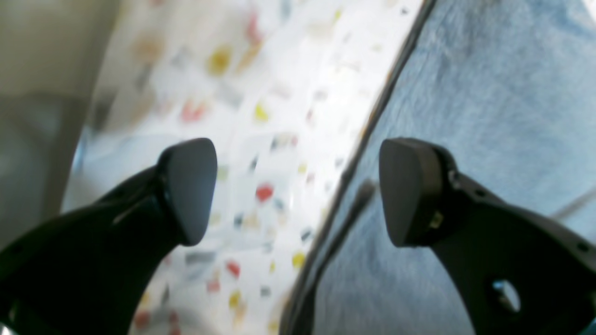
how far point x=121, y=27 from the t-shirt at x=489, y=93 25.7 centimeters
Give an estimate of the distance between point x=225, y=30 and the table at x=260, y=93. 4.0 centimeters
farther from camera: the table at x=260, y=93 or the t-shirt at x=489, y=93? the t-shirt
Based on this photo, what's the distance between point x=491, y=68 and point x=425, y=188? 19.1 centimeters
